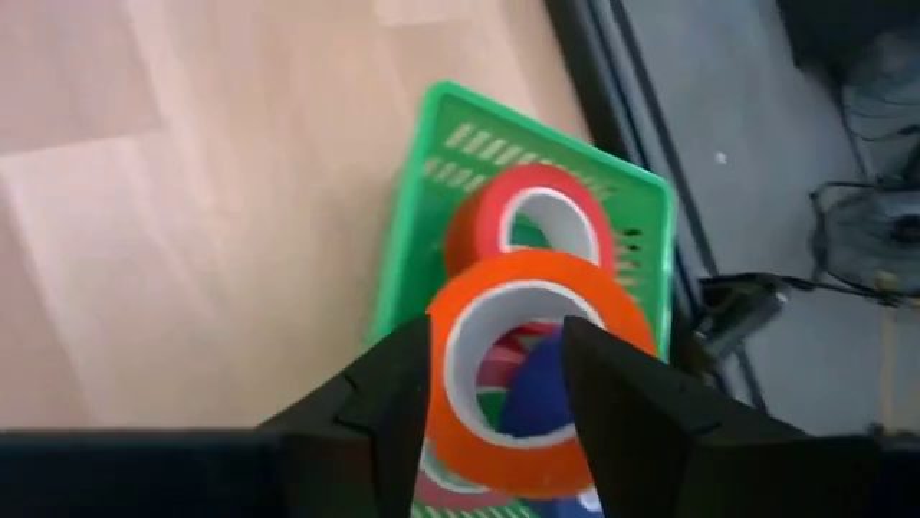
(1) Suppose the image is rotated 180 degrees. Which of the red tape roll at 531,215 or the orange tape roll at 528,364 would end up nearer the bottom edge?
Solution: the red tape roll
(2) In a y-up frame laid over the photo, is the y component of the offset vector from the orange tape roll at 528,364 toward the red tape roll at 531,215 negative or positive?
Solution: positive
